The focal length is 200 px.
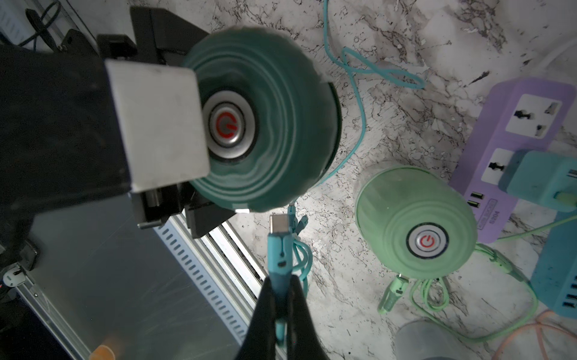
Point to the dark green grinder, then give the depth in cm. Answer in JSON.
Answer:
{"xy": [281, 124], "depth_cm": 7.7}

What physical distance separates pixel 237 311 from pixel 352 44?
16.55 inches

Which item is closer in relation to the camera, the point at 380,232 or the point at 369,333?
the point at 380,232

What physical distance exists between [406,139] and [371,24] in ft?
0.432

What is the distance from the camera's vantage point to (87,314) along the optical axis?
446 millimetres

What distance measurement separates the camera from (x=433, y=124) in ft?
0.780

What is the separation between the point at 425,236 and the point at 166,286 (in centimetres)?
42.5

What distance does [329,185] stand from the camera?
278mm

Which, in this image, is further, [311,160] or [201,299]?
[201,299]

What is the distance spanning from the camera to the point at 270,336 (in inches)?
2.46

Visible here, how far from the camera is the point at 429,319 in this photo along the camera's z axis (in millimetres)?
287

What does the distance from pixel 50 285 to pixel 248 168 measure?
66.5cm

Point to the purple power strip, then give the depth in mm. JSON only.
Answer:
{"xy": [511, 149], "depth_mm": 202}

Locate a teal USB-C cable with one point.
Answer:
[276,250]

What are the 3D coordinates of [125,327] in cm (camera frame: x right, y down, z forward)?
(-32.9, 30.3, 42.7)

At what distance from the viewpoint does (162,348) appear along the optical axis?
418mm

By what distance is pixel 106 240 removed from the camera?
1.270 ft

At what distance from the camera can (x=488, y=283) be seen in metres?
0.261

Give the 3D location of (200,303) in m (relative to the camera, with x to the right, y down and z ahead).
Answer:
(-0.147, 0.220, 0.370)

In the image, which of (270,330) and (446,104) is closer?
(270,330)
